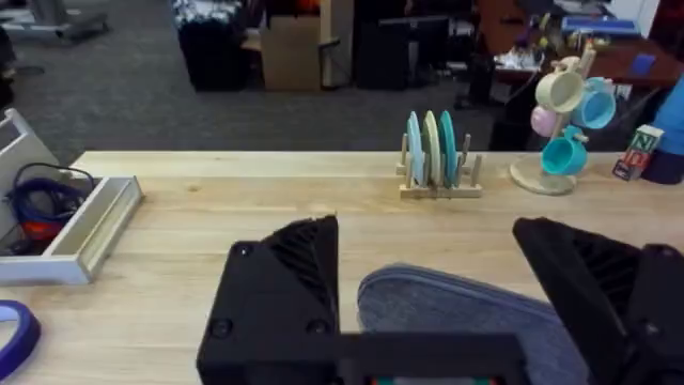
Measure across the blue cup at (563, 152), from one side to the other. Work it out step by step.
Physical size ~ 5.9 cm
Opposite edges: (552, 139), (578, 170)
Size in pixels = sqrt((578 - 552)**2 + (170 - 139)**2) = 40 px
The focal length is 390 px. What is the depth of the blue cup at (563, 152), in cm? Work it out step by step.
Distance = focal length * physical size / size in pixels = 390 * 5.9 / 40 = 57.5 cm
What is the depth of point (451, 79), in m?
3.424
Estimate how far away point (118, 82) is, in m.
3.504
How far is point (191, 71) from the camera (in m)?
3.184
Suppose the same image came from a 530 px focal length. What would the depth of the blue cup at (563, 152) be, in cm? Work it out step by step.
Distance = focal length * physical size / size in pixels = 530 * 5.9 / 40 = 78.2 cm
